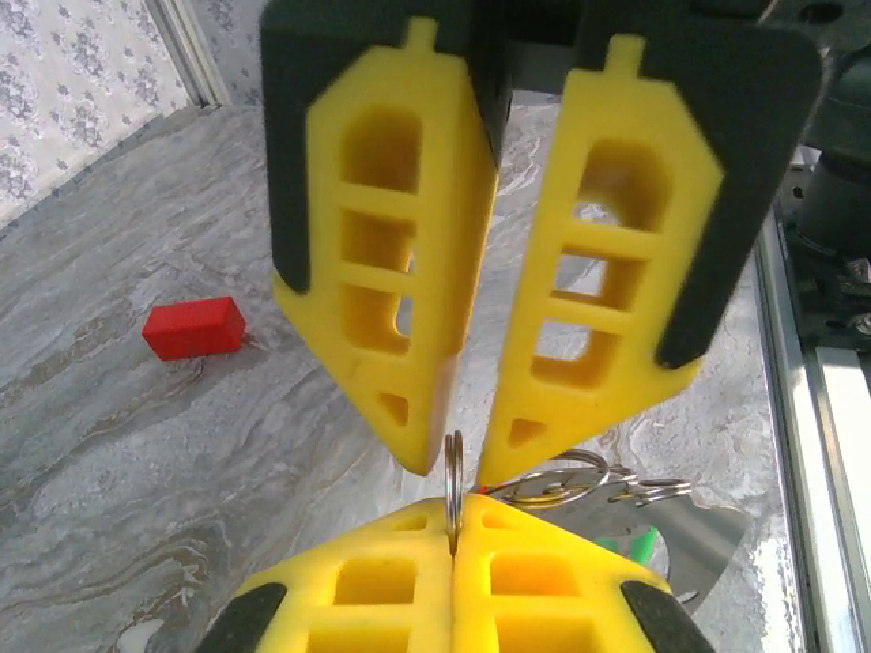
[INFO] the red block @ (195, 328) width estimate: 0.040 m.
